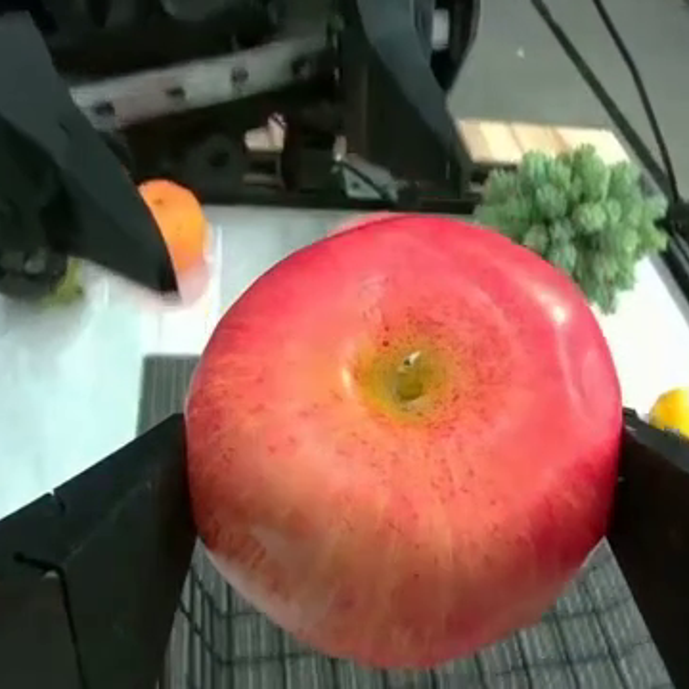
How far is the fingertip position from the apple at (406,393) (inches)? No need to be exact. 1 inch.
